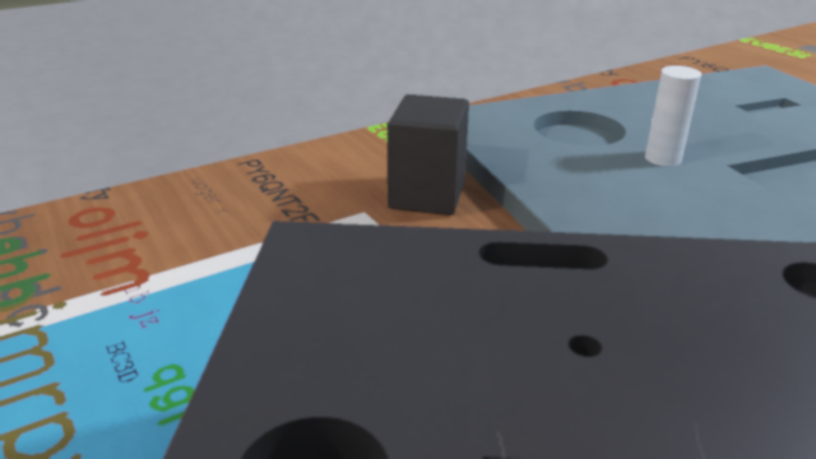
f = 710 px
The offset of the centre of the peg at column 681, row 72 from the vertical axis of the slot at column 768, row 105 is 0.085 meters.
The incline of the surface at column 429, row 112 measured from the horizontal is 0°.
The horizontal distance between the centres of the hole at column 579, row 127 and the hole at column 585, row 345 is 0.189 meters.
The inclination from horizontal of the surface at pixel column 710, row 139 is 0°.
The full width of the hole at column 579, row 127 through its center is 0.038 meters.
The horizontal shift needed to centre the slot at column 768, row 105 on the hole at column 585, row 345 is 0.249 meters.
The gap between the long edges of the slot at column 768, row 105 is 0.010 meters.
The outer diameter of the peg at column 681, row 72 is 0.013 meters.
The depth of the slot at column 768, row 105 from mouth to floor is 0.004 meters.
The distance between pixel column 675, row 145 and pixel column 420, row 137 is 0.097 meters.
